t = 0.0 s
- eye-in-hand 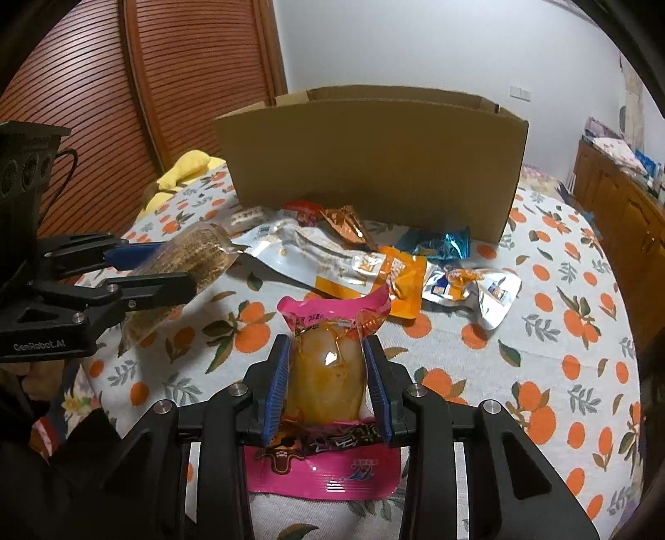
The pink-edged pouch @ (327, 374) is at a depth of 9.9 cm.
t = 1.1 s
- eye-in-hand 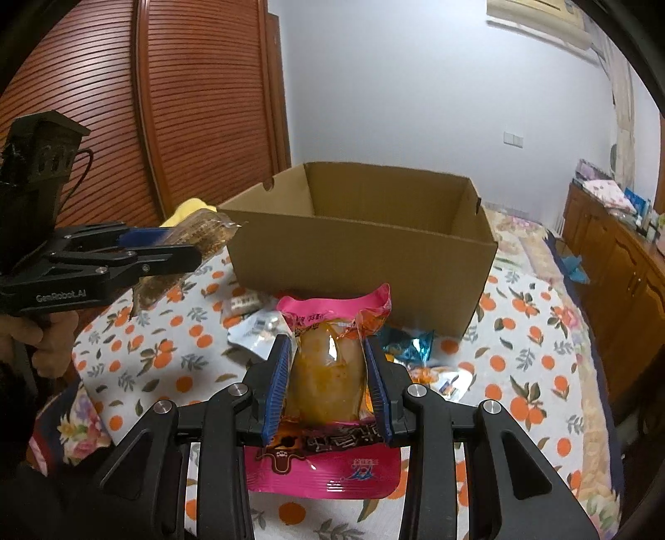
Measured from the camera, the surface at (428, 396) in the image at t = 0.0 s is 7.3 cm away.
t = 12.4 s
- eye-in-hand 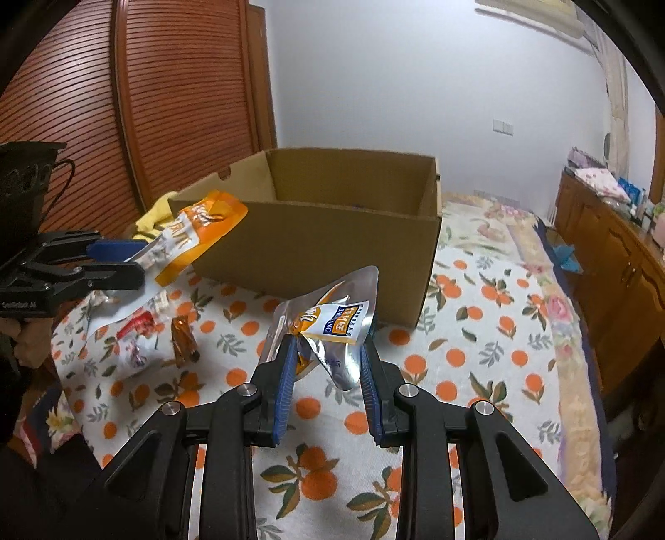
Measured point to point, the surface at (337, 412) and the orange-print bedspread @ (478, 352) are 14.9 cm apart.
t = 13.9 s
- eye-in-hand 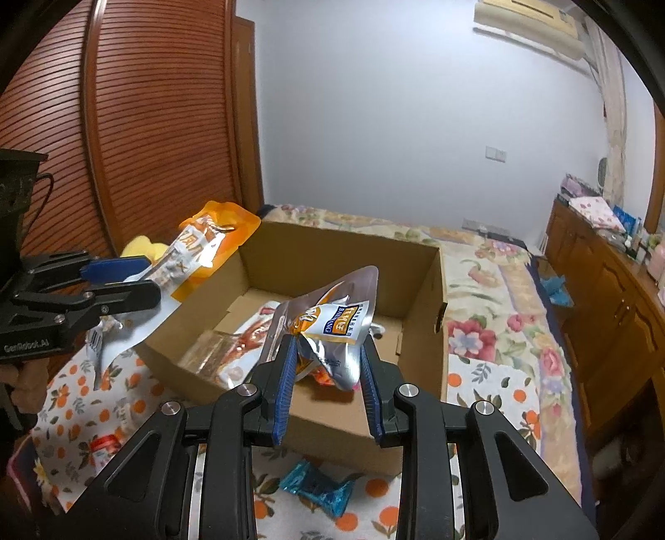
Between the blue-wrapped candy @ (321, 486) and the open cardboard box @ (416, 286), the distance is 26.3 cm.
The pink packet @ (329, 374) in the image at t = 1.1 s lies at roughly 9.9 cm from the camera.
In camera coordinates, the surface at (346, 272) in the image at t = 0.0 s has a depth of 18.1 cm.
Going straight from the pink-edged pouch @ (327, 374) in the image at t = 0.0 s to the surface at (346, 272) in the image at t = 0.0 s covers 9.3 cm.
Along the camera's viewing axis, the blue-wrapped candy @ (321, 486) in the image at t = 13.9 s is 17.1 cm out.
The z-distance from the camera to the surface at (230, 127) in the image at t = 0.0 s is 22.8 cm.
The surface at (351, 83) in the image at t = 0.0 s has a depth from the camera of 162.7 cm.
